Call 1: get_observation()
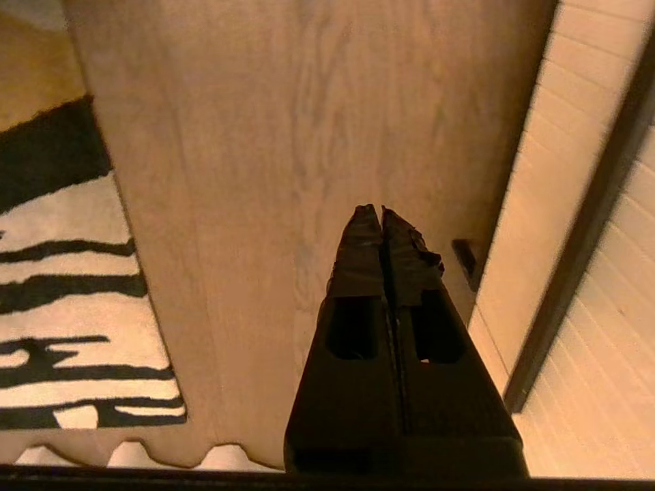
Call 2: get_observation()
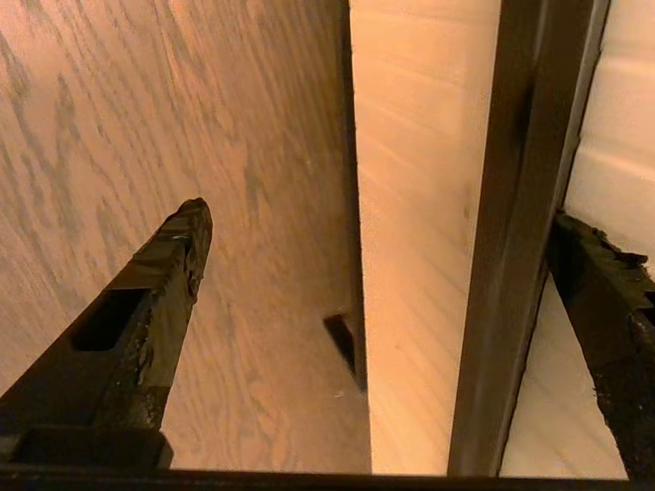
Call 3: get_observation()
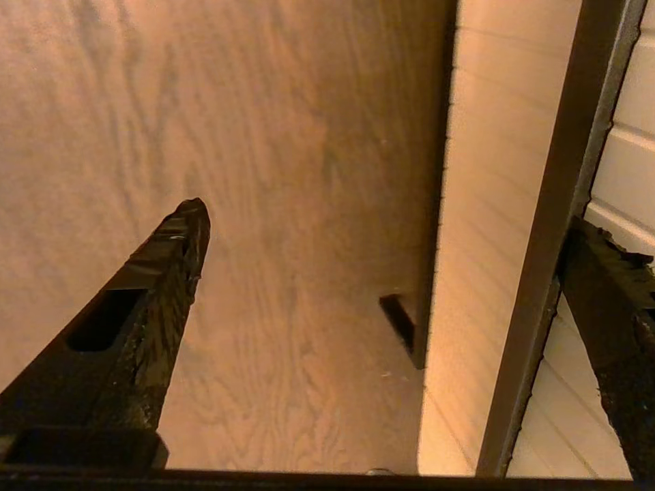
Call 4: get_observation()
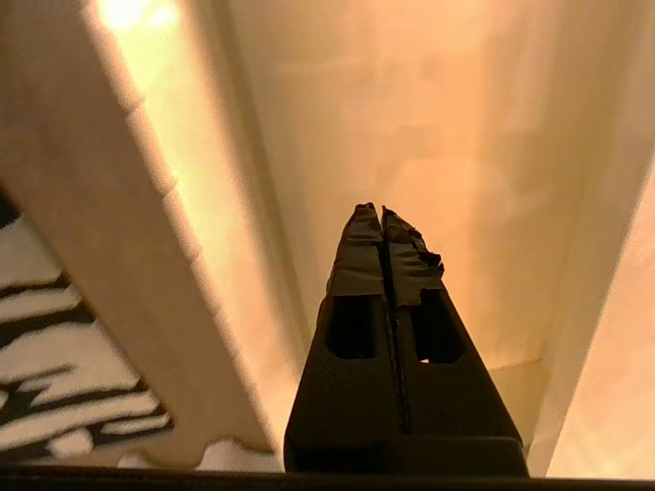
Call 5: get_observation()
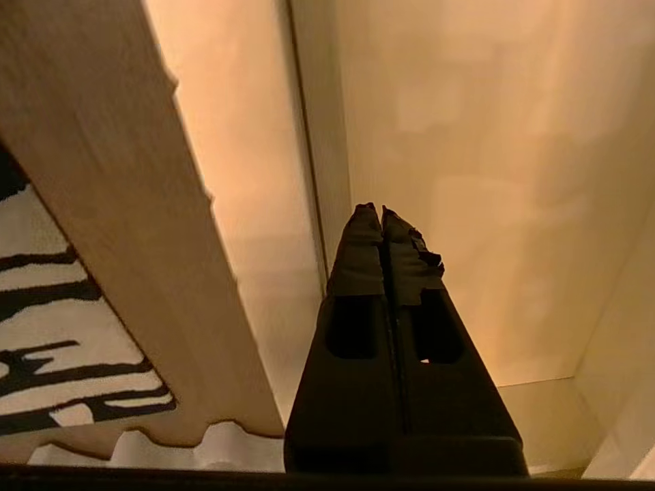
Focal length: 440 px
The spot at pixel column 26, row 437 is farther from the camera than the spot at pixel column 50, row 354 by 14.3 cm.
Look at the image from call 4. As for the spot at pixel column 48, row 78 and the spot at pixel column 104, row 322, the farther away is the spot at pixel column 104, row 322.
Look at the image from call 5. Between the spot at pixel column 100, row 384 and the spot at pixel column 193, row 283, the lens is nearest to the spot at pixel column 193, row 283.
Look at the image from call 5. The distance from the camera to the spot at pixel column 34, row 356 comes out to 70.8 cm.
